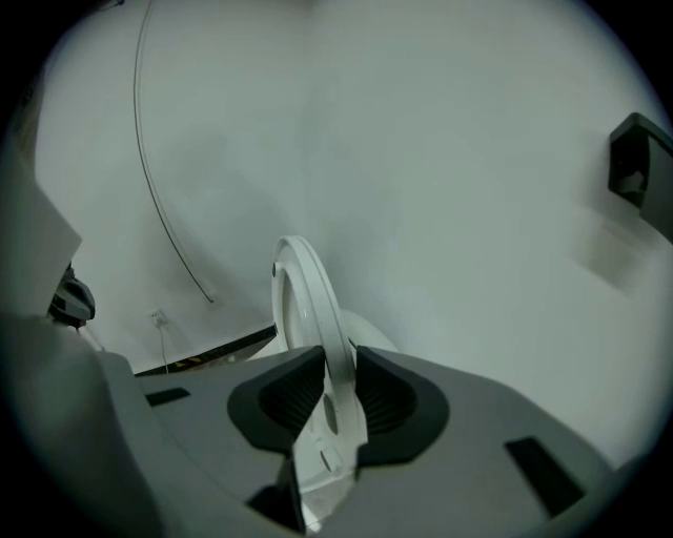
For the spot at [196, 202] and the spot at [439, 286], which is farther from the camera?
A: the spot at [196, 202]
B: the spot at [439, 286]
A
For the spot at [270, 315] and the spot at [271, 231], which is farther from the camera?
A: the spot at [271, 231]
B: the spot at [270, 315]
B
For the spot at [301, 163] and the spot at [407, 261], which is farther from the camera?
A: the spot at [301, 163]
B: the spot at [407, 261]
A
